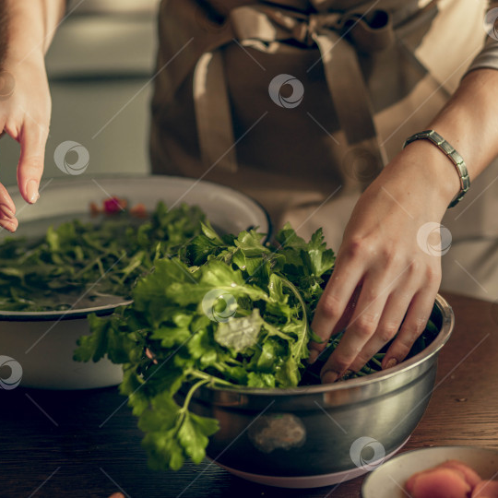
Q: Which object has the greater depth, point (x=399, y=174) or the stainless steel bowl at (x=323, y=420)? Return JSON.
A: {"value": "point (x=399, y=174)"}
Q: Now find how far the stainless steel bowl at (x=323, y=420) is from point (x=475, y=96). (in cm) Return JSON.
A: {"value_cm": 44.8}
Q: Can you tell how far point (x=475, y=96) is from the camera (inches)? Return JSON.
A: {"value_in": 46.2}
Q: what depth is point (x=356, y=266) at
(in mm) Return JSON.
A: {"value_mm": 1007}
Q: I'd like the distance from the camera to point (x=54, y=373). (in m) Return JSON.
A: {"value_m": 1.127}
